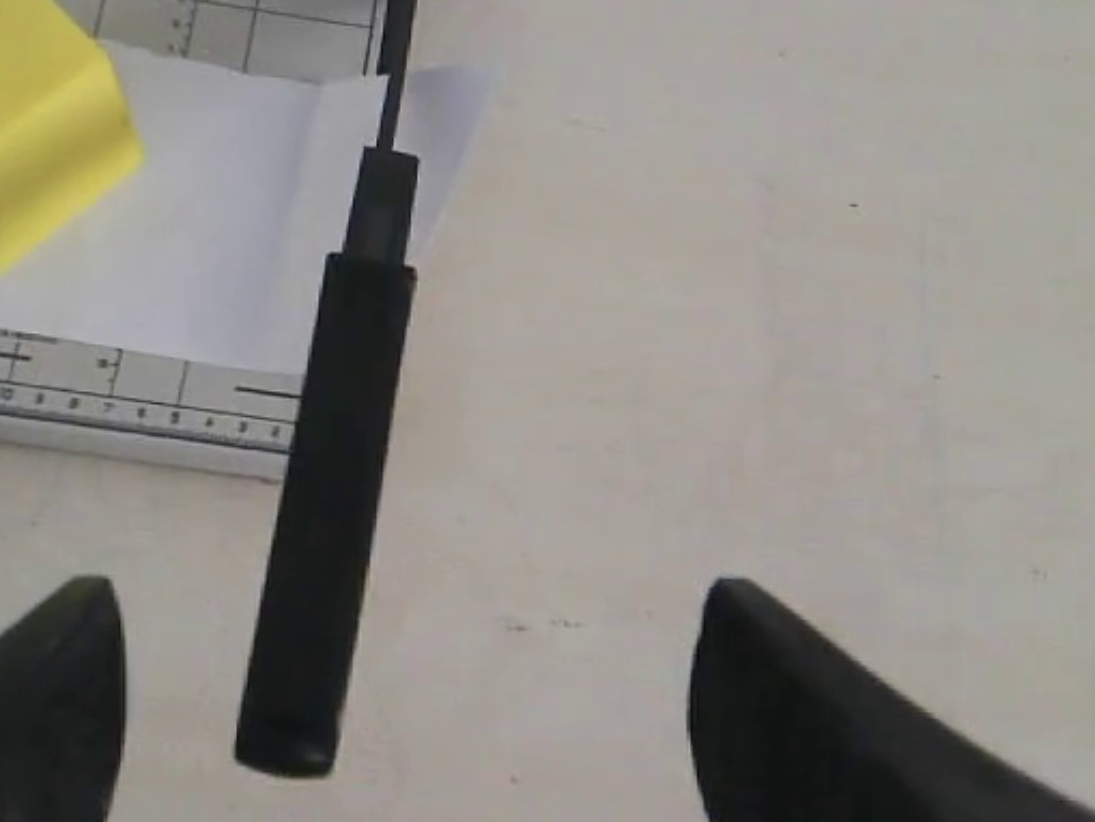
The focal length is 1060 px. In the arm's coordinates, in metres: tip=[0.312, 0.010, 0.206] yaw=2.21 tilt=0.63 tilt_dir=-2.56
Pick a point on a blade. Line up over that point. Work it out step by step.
Blade: pixel (328, 541)
Spot straight below the gripper: (371, 667)
Error right in the picture ≈ -0.012 m
Error up in the picture ≈ 0.021 m
Picture right, in the arm's axes = (cos(yaw), sin(yaw)) = (cos(2.21), sin(2.21)) = (-0.597, 0.803)
Picture up, in the arm's axes = (-sin(yaw), cos(yaw)) = (-0.803, -0.597)
Move = error right × picture right + error up × picture up = -0.012 × (-0.597, 0.803) + 0.021 × (-0.803, -0.597) = (-0.010, -0.022) m
Target = tip + move = (0.312, 0.010) + (-0.010, -0.022) = (0.302, -0.012) m
Distance to move = √((-0.010)² + (-0.022)²) = 0.024 m
Lined up to begin with (within 0.02 m)? 0.024 ≥ 0.02, so no
